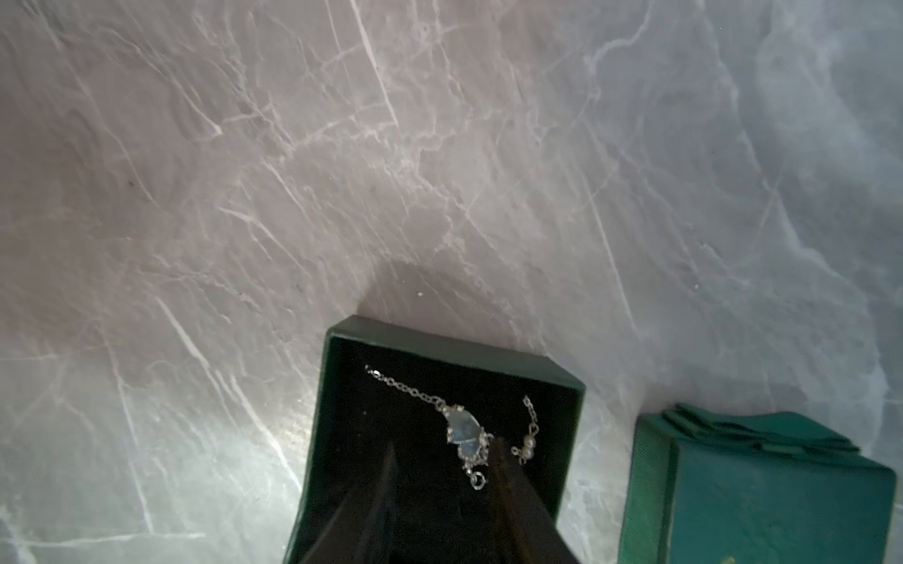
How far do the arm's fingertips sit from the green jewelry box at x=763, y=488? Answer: 12.0 cm
